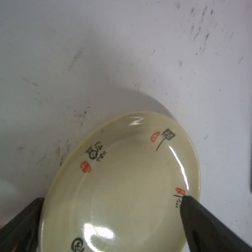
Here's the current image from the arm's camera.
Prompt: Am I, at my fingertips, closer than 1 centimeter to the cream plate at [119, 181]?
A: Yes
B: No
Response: B: No

